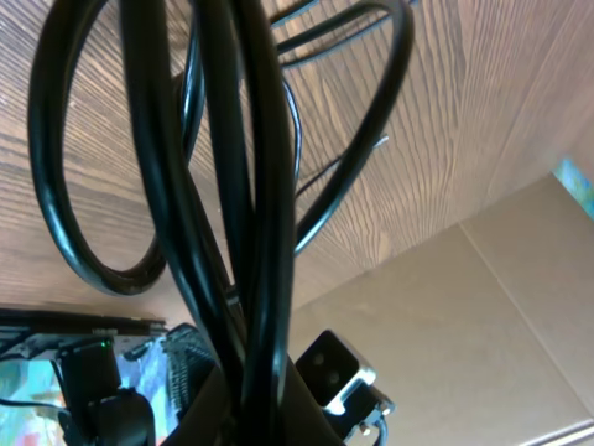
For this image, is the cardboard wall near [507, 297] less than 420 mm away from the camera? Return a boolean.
false
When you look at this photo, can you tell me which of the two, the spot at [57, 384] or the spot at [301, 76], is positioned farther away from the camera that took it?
It's the spot at [57, 384].
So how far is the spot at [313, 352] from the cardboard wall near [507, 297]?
roughly 696 mm
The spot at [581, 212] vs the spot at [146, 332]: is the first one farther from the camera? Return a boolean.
true
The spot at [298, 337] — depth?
It's 960 mm away.
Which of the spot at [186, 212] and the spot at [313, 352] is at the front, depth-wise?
Should be the spot at [186, 212].
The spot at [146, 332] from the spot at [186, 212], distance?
My estimate is 567 mm.
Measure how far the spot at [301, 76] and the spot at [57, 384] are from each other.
443 mm
